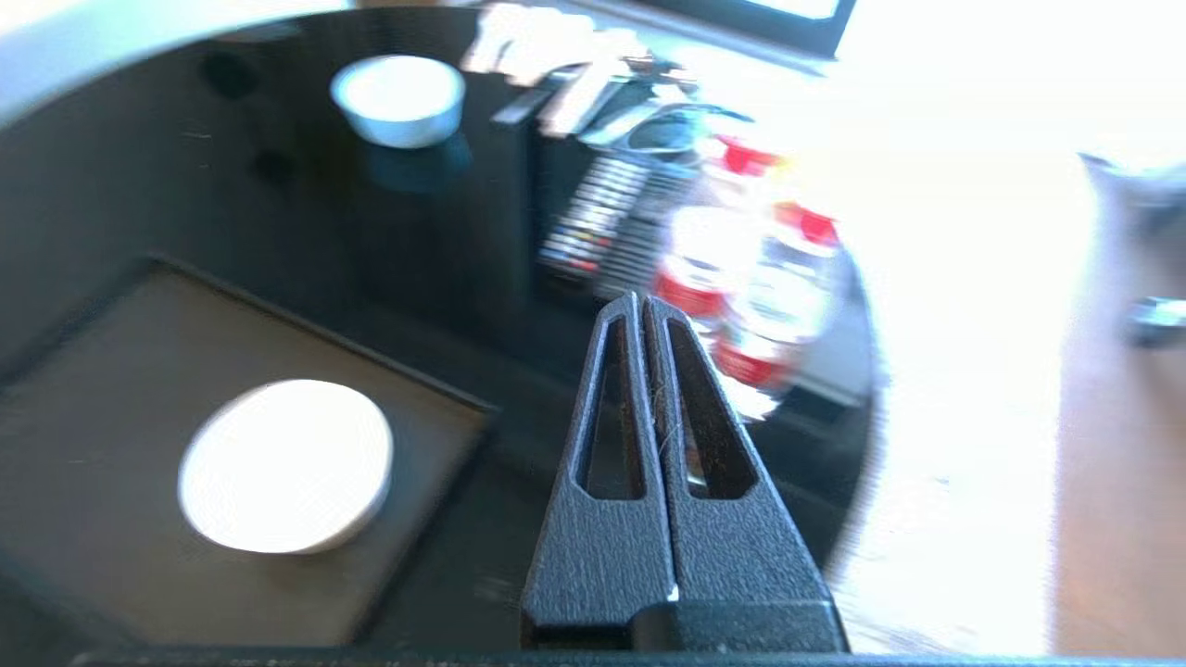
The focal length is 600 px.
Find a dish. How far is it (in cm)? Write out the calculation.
Pixel: (286, 463)
Edges: (283, 553), (288, 380)
Size in the image = sqrt((288 - 283)^2 + (553 - 380)^2) = 173 px
Actual size: about 12.4 cm
Depth = focal length * actual size / size in the image = 600 * 12.4 / 173 = 43.0 cm
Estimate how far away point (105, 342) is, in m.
0.502
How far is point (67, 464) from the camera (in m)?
0.440
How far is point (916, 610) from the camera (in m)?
0.828
